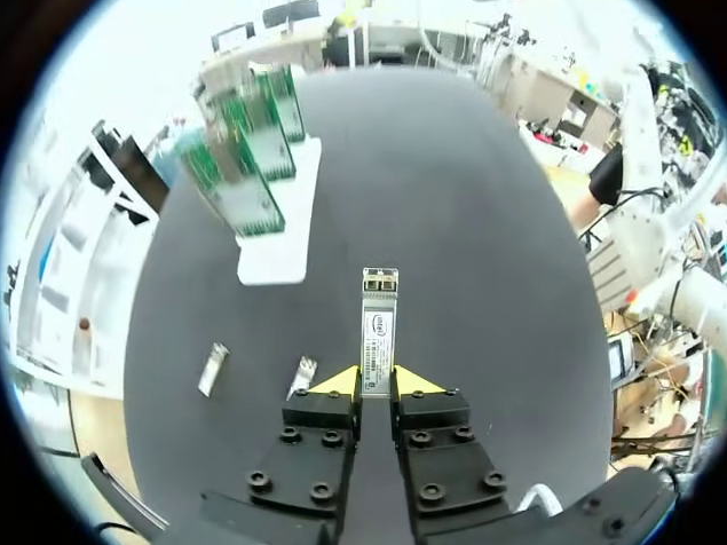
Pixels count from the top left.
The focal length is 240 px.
Give the depth of point column 336, row 316 relative to the camera. (Unit: cm) A rough figure will do. Spell it out. twenty-three centimetres
Report the depth value at point column 366, row 250. (Unit: cm) A rough figure will do. Spell it out. twenty-five centimetres
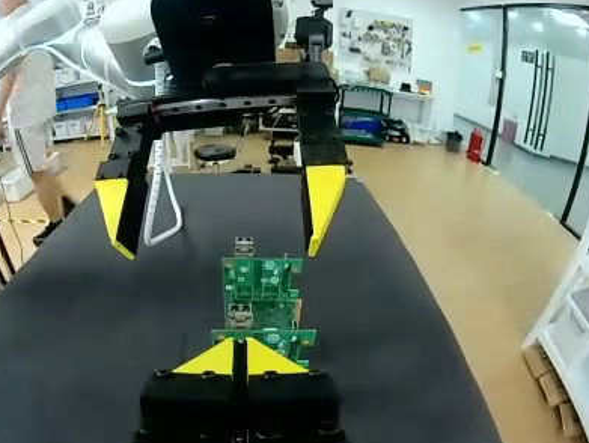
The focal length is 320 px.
Give the depth of point column 374, row 71 relative to the camera. (Unit: cm) A rough figure will do. Spell it out. four hundred nine centimetres
Report the depth value at point column 508, row 312. (Unit: cm) A rough figure will do. Spell it out. one hundred forty-three centimetres
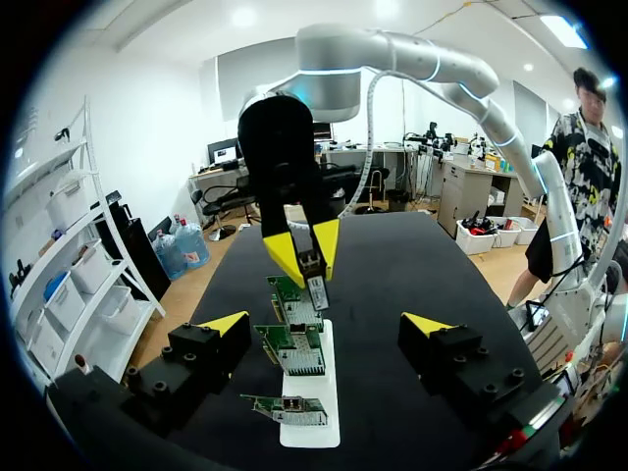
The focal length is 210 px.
Give the depth of point column 181, row 172 relative to the camera. (Unit: cm) A rough figure will do. Spell it out. two hundred twelve centimetres
Report the depth value at point column 338, row 409. (Unit: cm) A rough figure will do. Spell it out. twenty-two centimetres
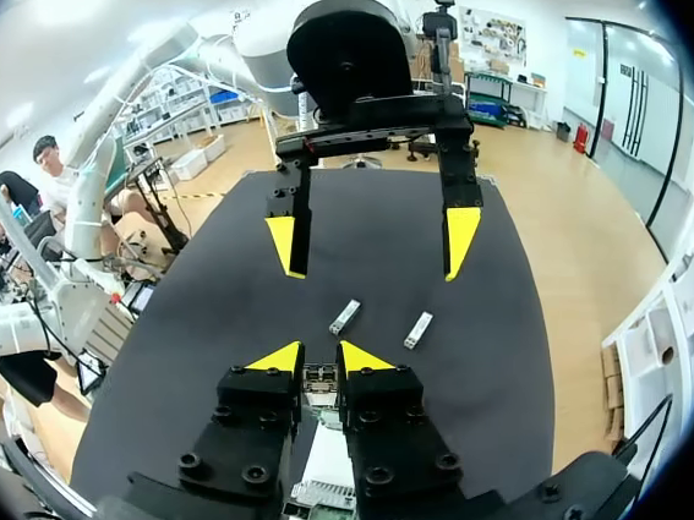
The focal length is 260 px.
Give the depth of point column 398, row 224 relative to the camera. (Unit: cm) A rough figure will do. Spell it out. forty-seven centimetres
Report the depth value at point column 304, row 47. (Unit: cm) A rough figure will do. Spell it out. ten centimetres
